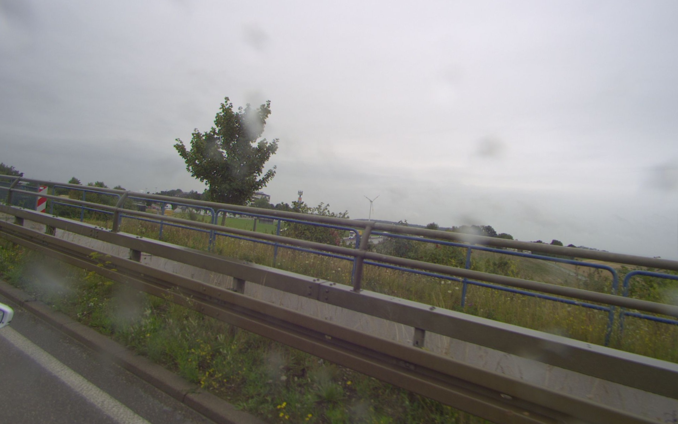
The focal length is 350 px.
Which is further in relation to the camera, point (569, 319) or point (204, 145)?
point (204, 145)

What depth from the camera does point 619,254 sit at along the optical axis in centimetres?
222

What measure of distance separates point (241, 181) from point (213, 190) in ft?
4.13

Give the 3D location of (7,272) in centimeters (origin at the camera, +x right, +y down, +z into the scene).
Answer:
(-1126, 168, 1177)

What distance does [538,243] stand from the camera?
7.98 ft

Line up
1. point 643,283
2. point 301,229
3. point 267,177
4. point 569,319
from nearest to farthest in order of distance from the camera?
point 569,319
point 643,283
point 301,229
point 267,177

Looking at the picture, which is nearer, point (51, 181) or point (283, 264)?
point (283, 264)

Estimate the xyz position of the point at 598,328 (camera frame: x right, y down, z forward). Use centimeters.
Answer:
(367, 146, 496)

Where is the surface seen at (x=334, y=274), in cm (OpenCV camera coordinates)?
(-12, 104, 709)

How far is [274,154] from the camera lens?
15.9 metres

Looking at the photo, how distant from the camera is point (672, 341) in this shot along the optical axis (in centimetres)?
456

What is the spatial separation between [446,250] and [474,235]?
22.7 feet

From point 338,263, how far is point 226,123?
9.35 m

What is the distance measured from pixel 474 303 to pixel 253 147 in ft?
43.1

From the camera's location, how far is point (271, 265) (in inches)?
306

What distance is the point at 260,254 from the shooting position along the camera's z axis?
813 cm

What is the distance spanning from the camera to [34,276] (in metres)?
11.7

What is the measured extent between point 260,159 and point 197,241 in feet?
20.5

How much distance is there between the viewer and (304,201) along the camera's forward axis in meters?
12.2

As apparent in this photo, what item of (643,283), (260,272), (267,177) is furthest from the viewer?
(267,177)

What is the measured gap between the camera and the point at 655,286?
8.11m

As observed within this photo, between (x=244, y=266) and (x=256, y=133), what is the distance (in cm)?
958

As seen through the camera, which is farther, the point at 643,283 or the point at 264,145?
the point at 264,145
